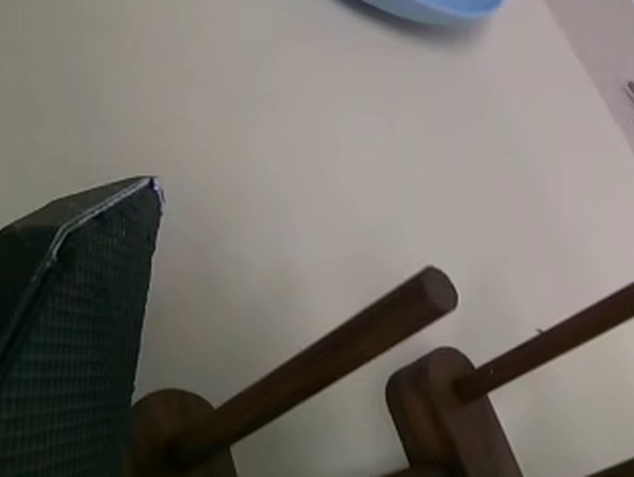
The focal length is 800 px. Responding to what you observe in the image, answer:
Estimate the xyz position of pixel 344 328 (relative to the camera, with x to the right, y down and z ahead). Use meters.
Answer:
(0.005, 0.015, 0.139)

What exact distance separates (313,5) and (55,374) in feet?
0.910

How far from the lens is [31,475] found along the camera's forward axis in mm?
68

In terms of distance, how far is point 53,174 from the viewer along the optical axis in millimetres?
206

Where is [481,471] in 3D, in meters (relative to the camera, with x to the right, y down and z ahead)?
(0.046, 0.065, 0.228)

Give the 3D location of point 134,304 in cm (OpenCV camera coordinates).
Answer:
(-2.1, 0.7, 9.3)

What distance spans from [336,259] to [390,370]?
0.039 meters

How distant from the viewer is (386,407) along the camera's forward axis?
243 millimetres

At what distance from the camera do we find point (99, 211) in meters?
0.084

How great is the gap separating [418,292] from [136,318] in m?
0.049

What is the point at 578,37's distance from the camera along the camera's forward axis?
0.506 meters

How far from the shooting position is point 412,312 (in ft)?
0.422

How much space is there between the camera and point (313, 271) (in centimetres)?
25.1

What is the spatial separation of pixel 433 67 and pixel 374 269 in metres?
0.134

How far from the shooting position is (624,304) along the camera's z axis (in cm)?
20.6

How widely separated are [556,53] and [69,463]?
1.454 feet

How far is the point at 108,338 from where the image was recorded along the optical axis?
8.4 cm
